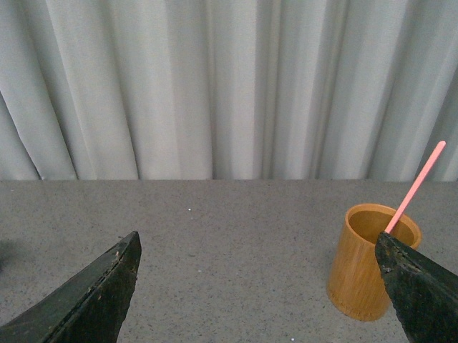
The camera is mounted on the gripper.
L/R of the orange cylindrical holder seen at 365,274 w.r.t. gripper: right
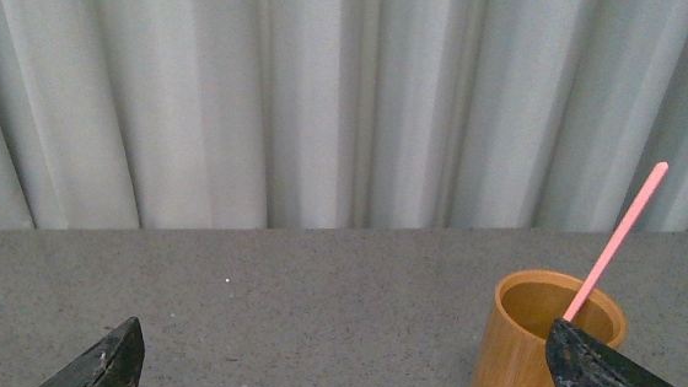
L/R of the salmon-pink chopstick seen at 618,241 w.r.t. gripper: right
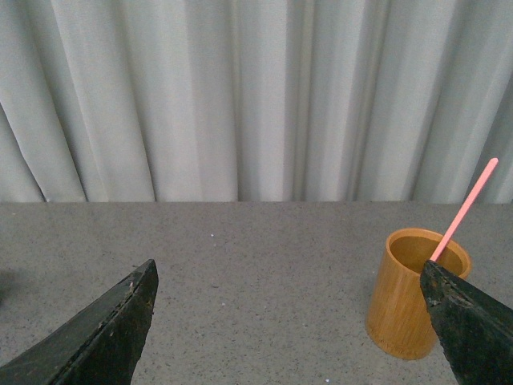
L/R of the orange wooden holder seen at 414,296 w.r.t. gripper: right
